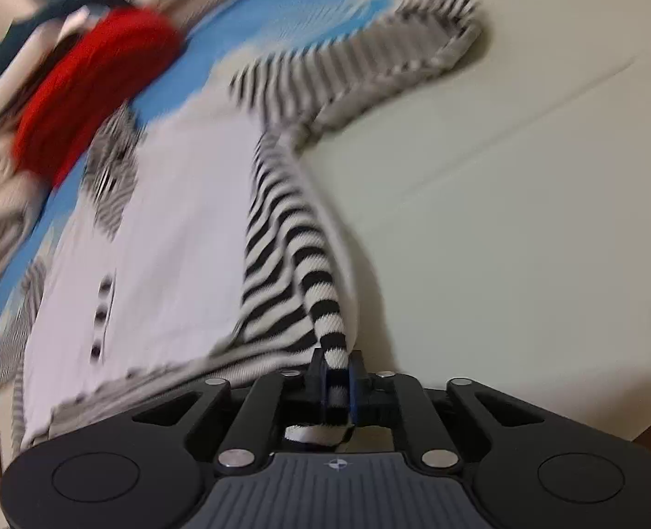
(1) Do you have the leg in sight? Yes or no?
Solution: No.
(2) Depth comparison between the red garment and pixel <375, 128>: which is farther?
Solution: The red garment.
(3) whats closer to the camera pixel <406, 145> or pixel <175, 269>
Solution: Pixel <406, 145>.
